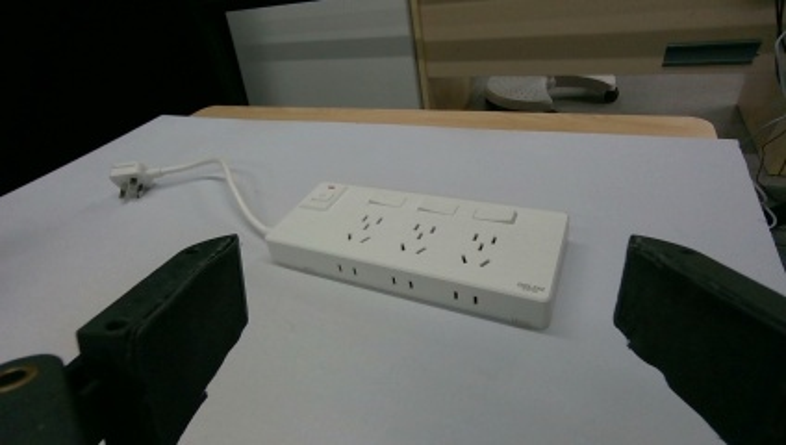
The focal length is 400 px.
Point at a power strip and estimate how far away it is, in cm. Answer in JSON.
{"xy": [462, 254], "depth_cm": 26.4}
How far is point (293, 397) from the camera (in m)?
0.227
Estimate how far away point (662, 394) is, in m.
0.197
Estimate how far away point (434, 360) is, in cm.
23.1
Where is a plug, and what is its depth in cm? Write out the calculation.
Pixel: (132, 177)
Opposite edges: (133, 161), (138, 198)
Apparent size = √((138 - 133)² + (198 - 161)²) = 37 px
Actual size ≈ 4.2 cm
Distance from the camera = focal length × actual size / apparent size = 400 × 4.2 / 37 = 45.4 cm
